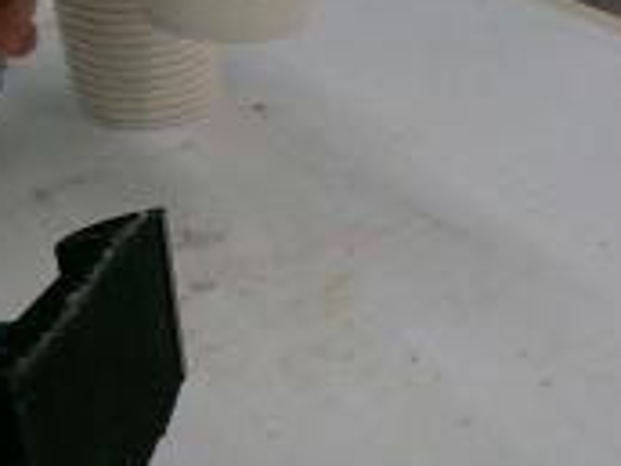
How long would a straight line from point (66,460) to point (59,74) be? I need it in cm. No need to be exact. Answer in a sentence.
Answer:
The estimated distance from point (59,74) to point (66,460) is 40 centimeters.
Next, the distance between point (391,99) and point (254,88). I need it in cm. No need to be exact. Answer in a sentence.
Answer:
distance from point (391,99) to point (254,88) is roughly 7 centimeters
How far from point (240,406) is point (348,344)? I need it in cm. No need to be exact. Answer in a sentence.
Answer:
In the real scene, point (348,344) and point (240,406) are separated by 4 centimeters, point to point.
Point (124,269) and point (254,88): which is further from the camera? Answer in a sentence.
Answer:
Comparing how far point (124,269) and point (254,88) are from the camera, the farther is point (254,88).
